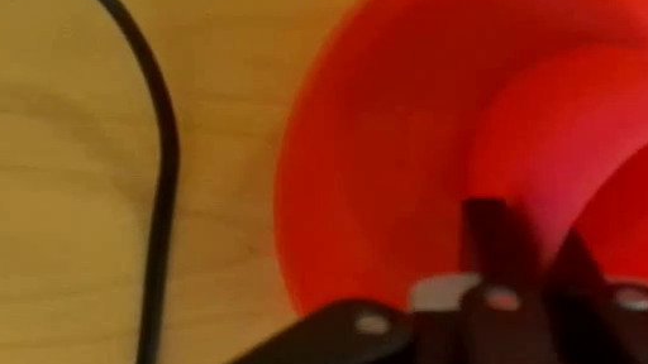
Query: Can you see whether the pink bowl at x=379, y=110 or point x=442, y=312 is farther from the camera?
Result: The pink bowl at x=379, y=110.
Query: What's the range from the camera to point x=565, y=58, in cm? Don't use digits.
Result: Twenty-two centimetres.
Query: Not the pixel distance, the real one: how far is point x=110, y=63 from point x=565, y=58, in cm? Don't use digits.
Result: Eleven centimetres.
